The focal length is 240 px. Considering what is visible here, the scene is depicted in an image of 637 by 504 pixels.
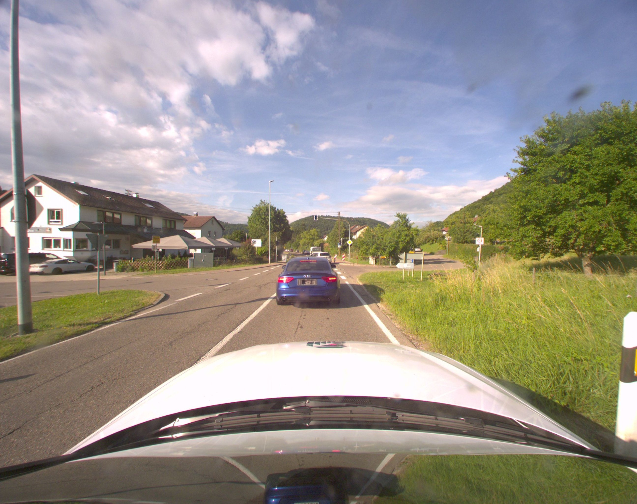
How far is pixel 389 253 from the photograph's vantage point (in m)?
28.9

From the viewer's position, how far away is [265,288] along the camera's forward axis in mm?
10200

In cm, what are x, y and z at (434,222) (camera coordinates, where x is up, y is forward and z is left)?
(899, 7846, -3658)

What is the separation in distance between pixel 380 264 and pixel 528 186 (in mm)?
18379

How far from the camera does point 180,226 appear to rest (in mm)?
40904

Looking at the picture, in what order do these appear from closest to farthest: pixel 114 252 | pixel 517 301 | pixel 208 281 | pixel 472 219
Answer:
pixel 517 301 < pixel 208 281 < pixel 114 252 < pixel 472 219

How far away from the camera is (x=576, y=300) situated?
4.92 meters

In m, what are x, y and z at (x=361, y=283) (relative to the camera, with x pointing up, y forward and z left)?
(-1.44, 10.70, -1.72)

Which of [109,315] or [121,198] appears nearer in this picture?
[109,315]

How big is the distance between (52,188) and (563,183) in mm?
42849

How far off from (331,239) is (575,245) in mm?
47063

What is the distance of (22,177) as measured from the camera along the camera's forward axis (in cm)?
478

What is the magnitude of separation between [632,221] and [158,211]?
48.4 meters

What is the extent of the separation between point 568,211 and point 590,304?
744cm

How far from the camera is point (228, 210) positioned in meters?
45.3

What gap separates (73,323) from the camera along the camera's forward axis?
533 centimetres

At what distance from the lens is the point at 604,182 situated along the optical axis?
9.48m

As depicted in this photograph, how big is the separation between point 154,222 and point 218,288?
32702 millimetres

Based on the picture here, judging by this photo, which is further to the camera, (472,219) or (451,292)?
(472,219)

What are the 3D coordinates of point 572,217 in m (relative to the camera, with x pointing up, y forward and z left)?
(1.33, 9.76, -10.23)

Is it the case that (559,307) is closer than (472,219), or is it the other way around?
(559,307)

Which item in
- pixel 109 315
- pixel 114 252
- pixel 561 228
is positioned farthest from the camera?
pixel 114 252

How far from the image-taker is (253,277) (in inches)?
606
